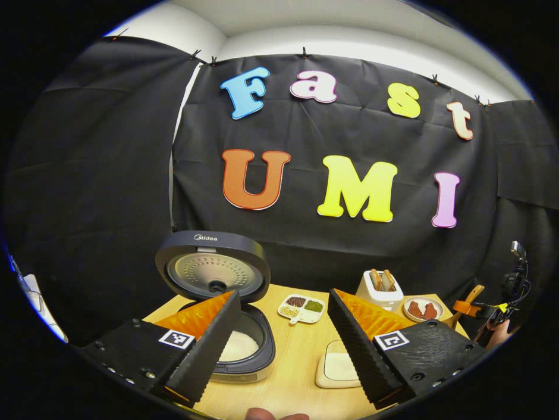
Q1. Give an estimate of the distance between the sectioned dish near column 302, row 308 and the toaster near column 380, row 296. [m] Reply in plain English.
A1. Going straight from the sectioned dish near column 302, row 308 to the toaster near column 380, row 296 covers 0.273 meters.

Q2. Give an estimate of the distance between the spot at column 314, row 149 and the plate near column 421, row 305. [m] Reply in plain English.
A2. Going straight from the spot at column 314, row 149 to the plate near column 421, row 305 covers 0.873 meters.

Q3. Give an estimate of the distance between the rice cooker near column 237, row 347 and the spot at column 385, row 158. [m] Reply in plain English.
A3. Going straight from the rice cooker near column 237, row 347 to the spot at column 385, row 158 covers 0.919 meters.

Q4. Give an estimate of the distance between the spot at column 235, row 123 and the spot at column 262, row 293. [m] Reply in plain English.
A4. Going straight from the spot at column 235, row 123 to the spot at column 262, row 293 covers 0.823 meters.

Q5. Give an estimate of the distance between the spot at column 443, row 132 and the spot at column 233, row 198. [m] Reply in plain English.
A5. Going straight from the spot at column 443, row 132 to the spot at column 233, row 198 covers 1.112 meters.

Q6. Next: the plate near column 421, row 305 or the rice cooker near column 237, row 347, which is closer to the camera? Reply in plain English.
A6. Between the plate near column 421, row 305 and the rice cooker near column 237, row 347, the lens is nearest to the rice cooker.

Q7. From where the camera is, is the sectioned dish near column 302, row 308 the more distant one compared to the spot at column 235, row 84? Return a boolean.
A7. False

